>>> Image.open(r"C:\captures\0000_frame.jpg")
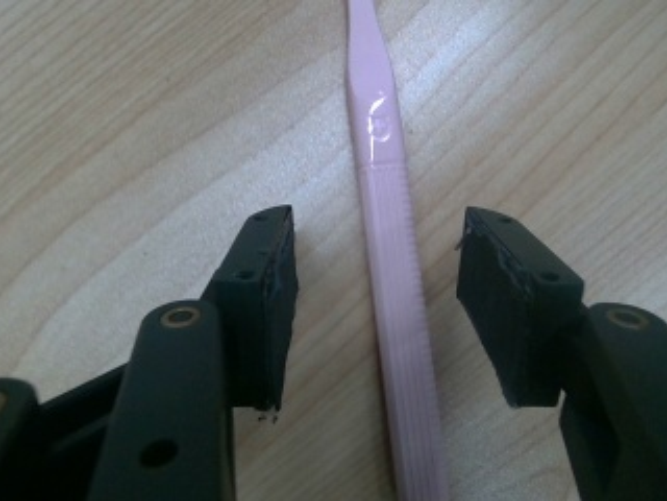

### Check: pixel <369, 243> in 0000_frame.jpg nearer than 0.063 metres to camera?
No

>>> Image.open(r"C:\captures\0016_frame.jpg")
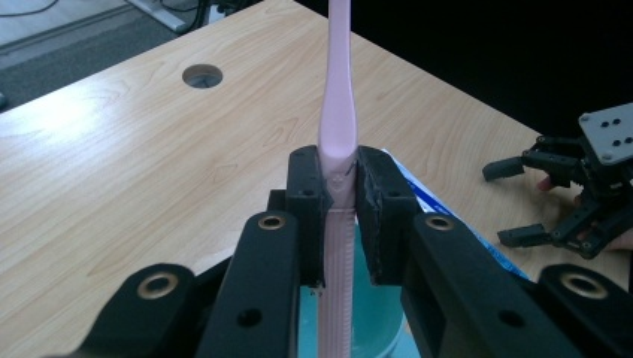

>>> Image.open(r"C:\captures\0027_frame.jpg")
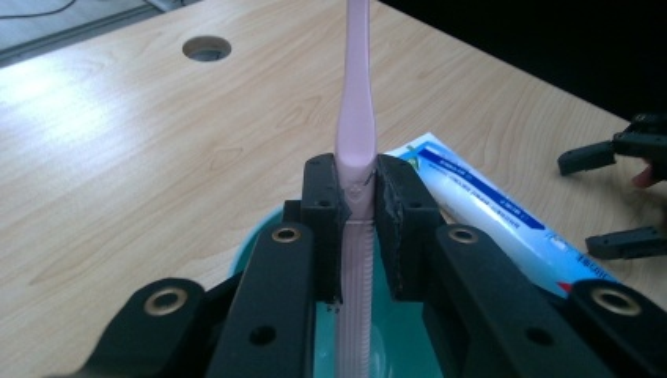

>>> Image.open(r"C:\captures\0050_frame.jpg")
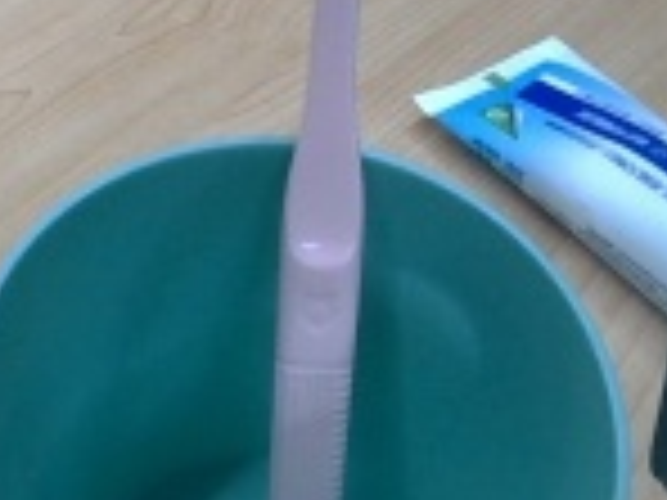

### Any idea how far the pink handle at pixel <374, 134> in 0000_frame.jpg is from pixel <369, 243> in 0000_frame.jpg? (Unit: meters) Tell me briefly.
Approximately 0.028 metres.

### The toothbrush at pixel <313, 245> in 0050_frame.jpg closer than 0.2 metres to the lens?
Yes

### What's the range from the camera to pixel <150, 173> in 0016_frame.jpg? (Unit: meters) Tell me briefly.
About 0.312 metres from the camera.

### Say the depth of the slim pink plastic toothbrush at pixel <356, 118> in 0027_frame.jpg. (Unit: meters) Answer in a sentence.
It's about 0.092 metres away.

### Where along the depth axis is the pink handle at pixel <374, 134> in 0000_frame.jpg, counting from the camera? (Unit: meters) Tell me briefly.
Depth: 0.118 metres.

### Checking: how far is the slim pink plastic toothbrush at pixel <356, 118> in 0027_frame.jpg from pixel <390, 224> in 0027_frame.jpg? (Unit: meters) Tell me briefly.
0.030 metres or so.

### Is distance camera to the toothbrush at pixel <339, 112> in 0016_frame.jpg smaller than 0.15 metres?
Yes

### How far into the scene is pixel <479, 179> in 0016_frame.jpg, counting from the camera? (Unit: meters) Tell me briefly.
About 0.379 metres from the camera.

